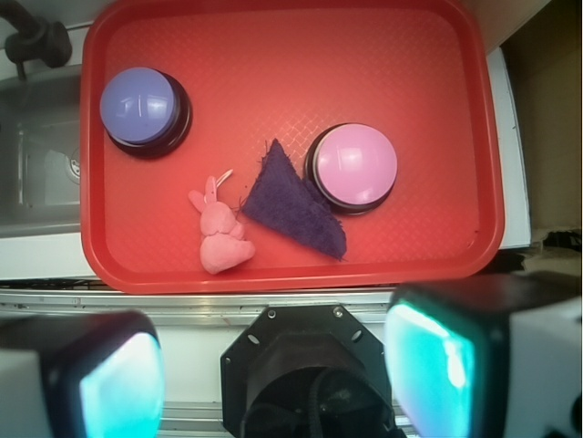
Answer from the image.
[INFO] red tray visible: Yes.
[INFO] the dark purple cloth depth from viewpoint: 28 centimetres.
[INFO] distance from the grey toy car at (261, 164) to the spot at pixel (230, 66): Can't see any grey toy car.
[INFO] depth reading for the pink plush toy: 27 centimetres.
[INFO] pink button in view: Yes.
